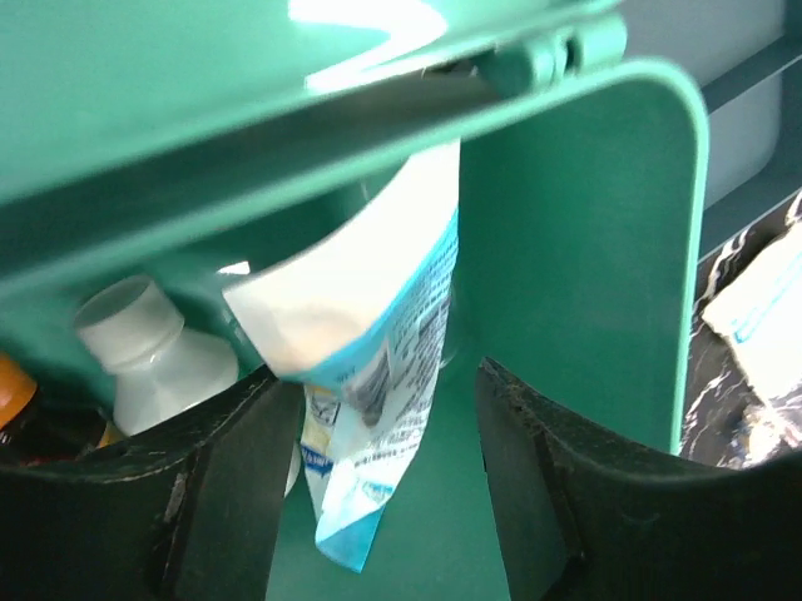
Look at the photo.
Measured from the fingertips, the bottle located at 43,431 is 11.3 cm away.
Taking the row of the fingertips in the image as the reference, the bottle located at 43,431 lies below it.
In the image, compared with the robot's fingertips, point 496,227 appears higher.
